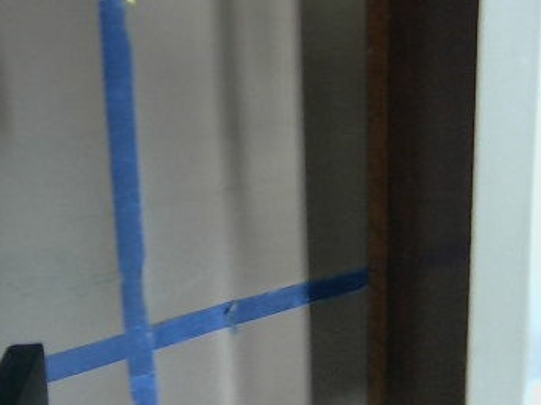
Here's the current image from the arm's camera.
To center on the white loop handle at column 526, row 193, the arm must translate right.
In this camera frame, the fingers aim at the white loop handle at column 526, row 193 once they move up.
